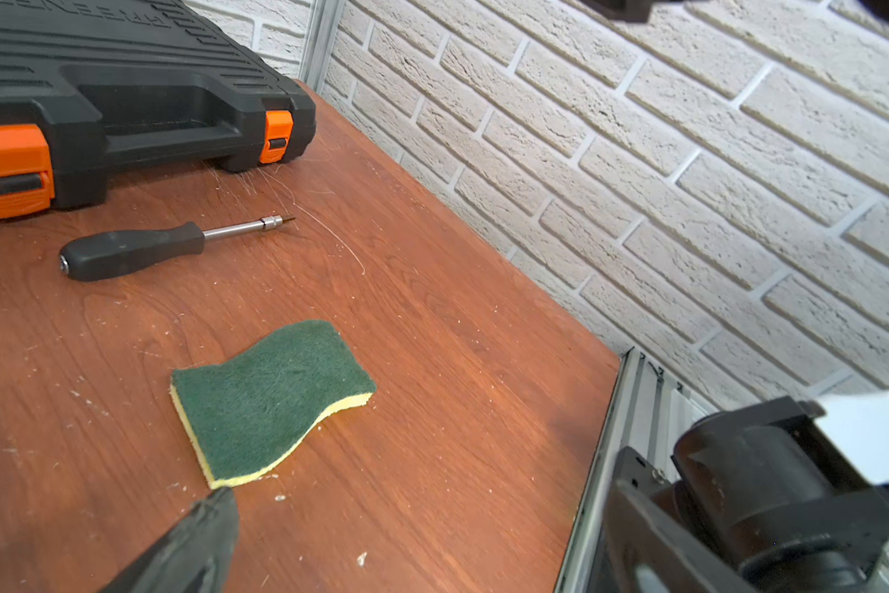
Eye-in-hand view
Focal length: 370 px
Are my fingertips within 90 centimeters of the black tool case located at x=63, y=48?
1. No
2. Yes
2.
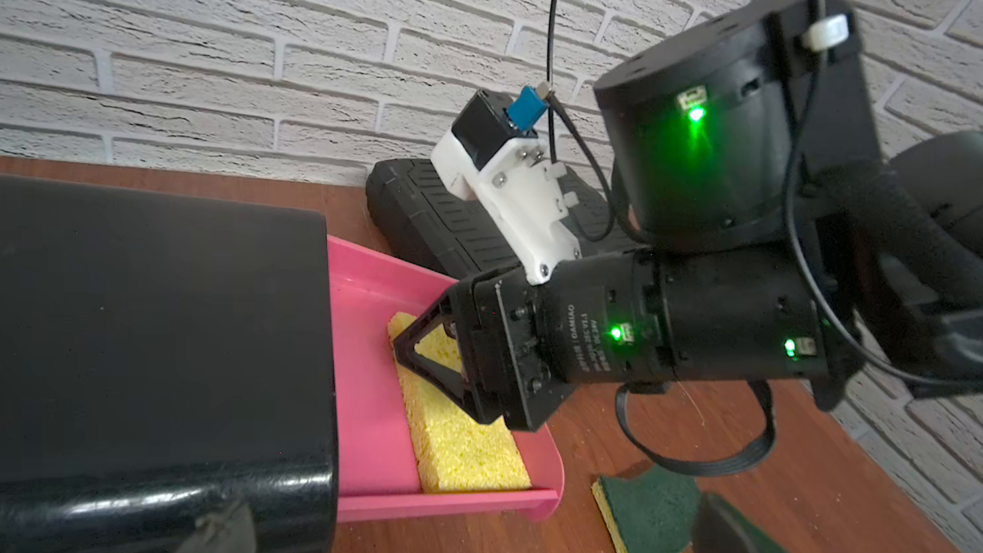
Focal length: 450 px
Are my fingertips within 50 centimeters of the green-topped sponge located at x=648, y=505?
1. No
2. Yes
2.
